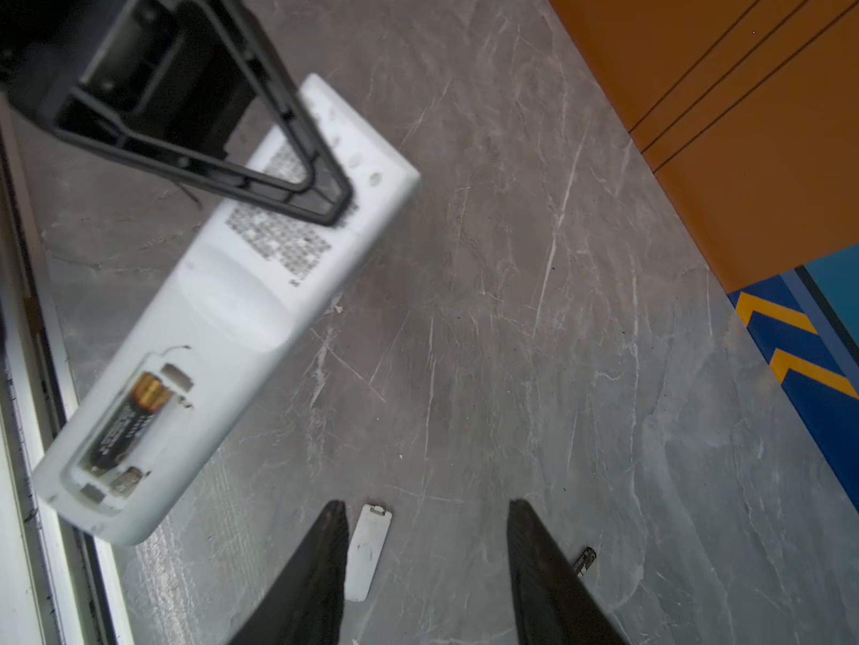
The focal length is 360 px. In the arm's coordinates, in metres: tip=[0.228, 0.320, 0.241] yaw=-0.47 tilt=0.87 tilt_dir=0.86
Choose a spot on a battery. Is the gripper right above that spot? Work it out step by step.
Battery: pixel (147, 397)
Where the gripper would land: (354, 481)
Error right in the image ≈ -0.092 m
Error up in the image ≈ 0.034 m
Image right, in the arm's axes = (cos(yaw), sin(yaw)) = (cos(-0.47), sin(-0.47)) = (0.892, -0.453)
Image up, in the arm's axes = (-sin(yaw), cos(yaw)) = (0.453, 0.892)
Move = error right · image right + error up · image up = -0.092 · (0.892, -0.453) + 0.034 · (0.453, 0.892) = (-0.067, 0.072) m
Target = tip + move = (0.228, 0.320) + (-0.067, 0.072) = (0.161, 0.392) m
Length of the move = √((-0.067)² + 0.072²) = 0.098 m
Lined up (within 0.02 m)? 0.098 ≥ 0.02, so no
